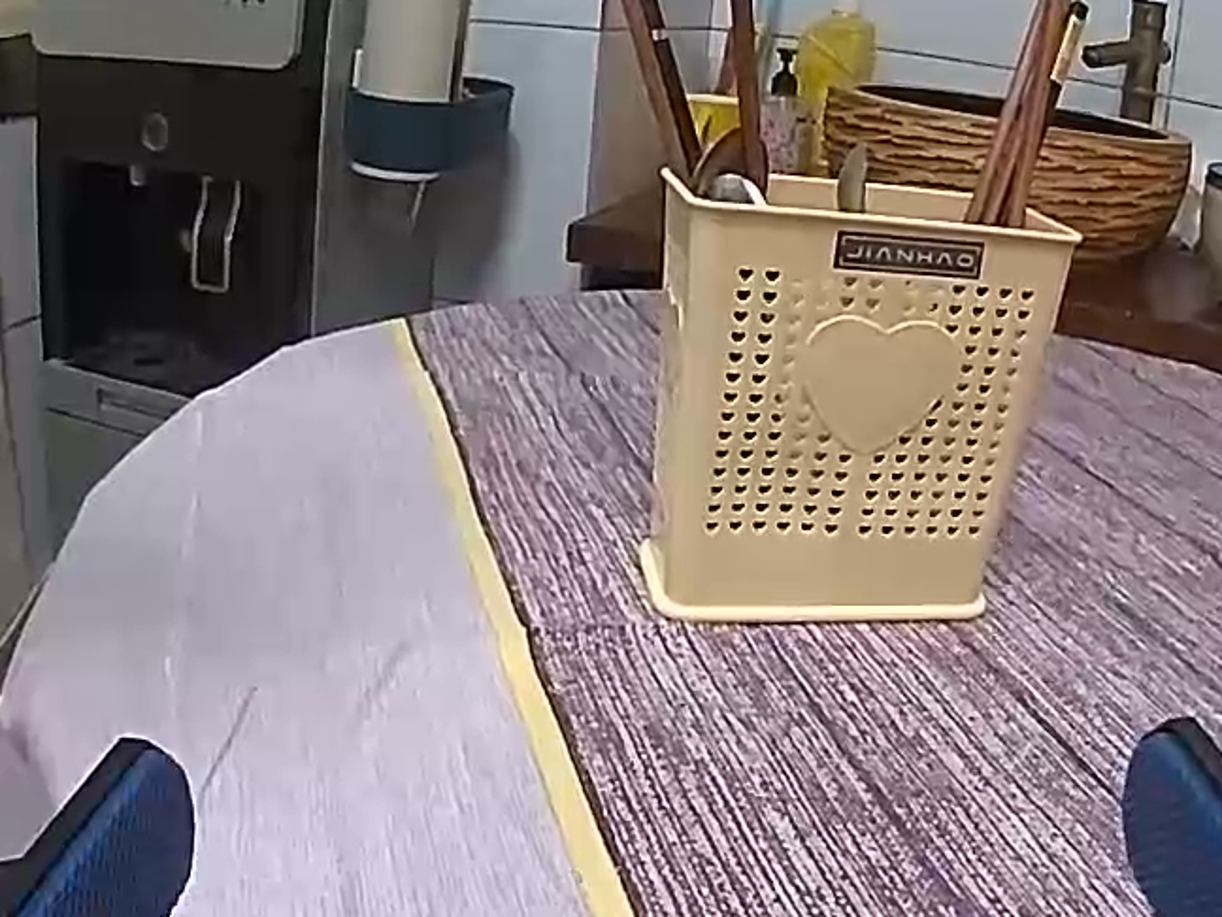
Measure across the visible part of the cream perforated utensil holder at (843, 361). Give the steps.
Actual size ≈ 13.4 cm
Opposite edges: (659, 392), (1026, 417)
Size in the image = √((1026 - 659)² + (417 - 392)²) = 368 px
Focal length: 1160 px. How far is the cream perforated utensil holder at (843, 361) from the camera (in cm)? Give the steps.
Depth = focal length × actual size / size in the image = 1160 × 13.4 / 368 = 42.2 cm
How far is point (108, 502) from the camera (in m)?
0.448
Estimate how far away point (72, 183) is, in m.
0.977
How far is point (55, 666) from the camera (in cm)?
34.0
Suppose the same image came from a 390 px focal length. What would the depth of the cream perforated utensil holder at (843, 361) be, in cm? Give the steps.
Depth = focal length × actual size / size in the image = 390 × 13.4 / 368 = 14.2 cm
